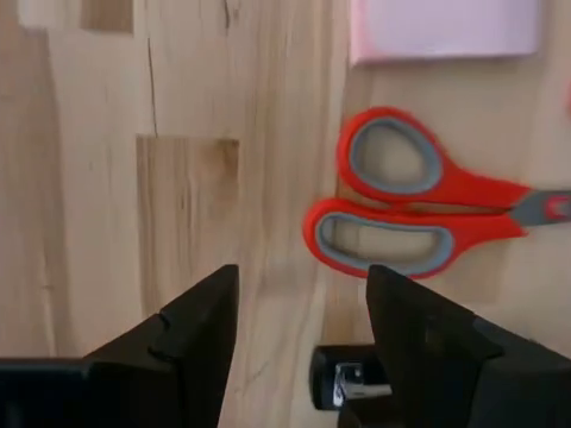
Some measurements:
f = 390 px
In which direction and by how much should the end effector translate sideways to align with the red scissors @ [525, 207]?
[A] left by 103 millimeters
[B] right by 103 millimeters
[B]
